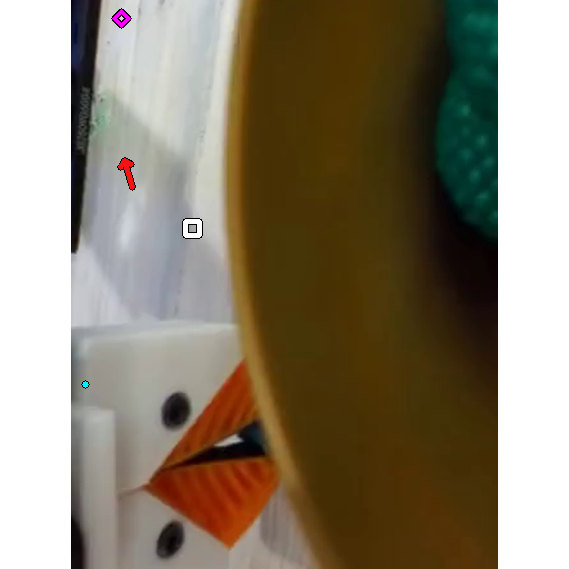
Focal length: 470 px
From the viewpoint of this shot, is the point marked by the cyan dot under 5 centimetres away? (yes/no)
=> No
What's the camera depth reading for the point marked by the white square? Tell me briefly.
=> Roughly 23.8 centimetres.
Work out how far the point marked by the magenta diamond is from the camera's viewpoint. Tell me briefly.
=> The depth is 28.4 centimetres.
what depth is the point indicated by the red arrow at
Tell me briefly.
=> Maybe 27.9 centimetres.
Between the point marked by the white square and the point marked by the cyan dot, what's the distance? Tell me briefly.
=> Around 15.3 centimetres, point to point.
